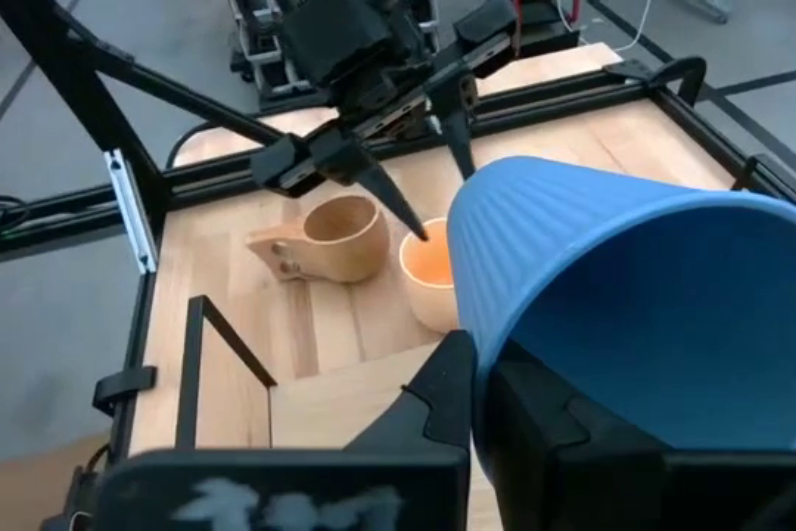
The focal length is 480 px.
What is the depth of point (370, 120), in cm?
29.9
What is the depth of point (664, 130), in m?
0.658
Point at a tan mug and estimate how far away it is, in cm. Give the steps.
Position in the image: (327, 245)
Endpoints: (308, 213), (336, 280)
Span in the image = √((336 - 308)² + (280 - 213)²) = 73 px
Physical span ≈ 7.9 cm
Depth = focal length · physical span / span in the image = 480 · 7.9 / 73 = 51.9 cm
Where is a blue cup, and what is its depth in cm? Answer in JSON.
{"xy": [675, 292], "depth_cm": 14.0}
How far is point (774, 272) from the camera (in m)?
0.110
